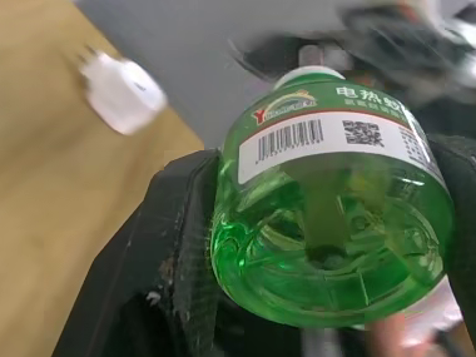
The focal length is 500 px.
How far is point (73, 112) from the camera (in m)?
0.436
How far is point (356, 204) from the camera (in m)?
0.080
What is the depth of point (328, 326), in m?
0.096
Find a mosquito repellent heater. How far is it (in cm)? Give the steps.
Location: (123, 92)
Opposite edges: (86, 58), (150, 121)
Size in the image = √((150 − 86)² + (121 − 58)²) = 90 px
Real size ≈ 8.6 cm
Depth = focal length × real size / size in the image = 500 × 8.6 / 90 = 47.8 cm
